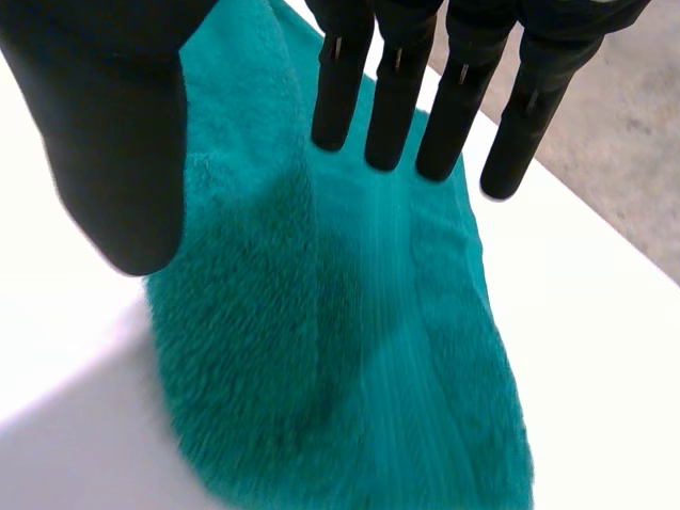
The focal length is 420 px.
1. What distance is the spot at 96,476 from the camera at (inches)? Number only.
5
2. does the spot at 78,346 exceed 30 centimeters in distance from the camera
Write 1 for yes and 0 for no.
0
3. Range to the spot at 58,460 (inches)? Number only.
5
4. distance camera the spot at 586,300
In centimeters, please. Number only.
35
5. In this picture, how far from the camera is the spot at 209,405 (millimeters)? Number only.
149
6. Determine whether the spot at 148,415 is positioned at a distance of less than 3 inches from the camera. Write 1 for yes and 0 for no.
0
